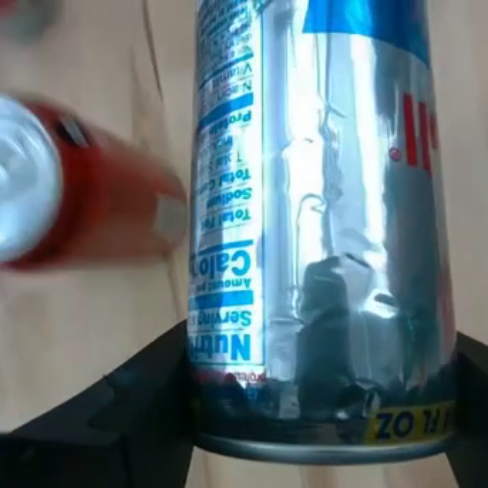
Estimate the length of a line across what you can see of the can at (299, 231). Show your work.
Actual size ≈ 4.7 cm
Edges: (191, 231), (446, 231)
Size in the image = 446 - 191 = 255 px
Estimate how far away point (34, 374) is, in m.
0.281
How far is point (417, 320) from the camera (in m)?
0.076
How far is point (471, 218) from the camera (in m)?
0.247
